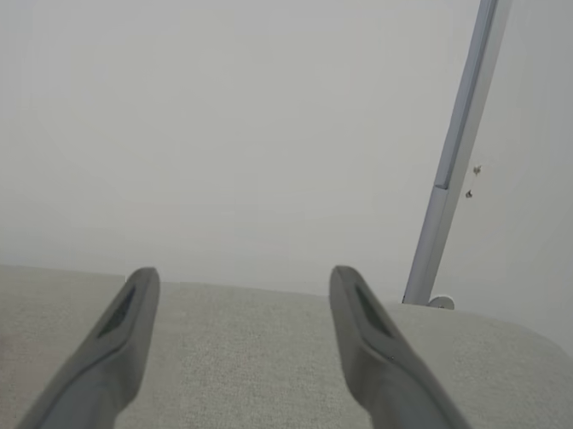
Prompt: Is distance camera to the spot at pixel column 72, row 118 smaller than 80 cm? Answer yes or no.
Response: yes

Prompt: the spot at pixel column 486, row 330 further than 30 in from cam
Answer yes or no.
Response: no

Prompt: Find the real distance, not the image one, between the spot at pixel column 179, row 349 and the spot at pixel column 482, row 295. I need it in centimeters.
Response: approximately 54.2 cm

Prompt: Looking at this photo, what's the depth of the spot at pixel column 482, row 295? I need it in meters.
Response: approximately 0.720 m

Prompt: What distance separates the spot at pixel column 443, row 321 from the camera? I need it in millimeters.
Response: approximately 481 mm

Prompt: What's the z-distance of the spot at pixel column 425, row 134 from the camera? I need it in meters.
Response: approximately 0.587 m

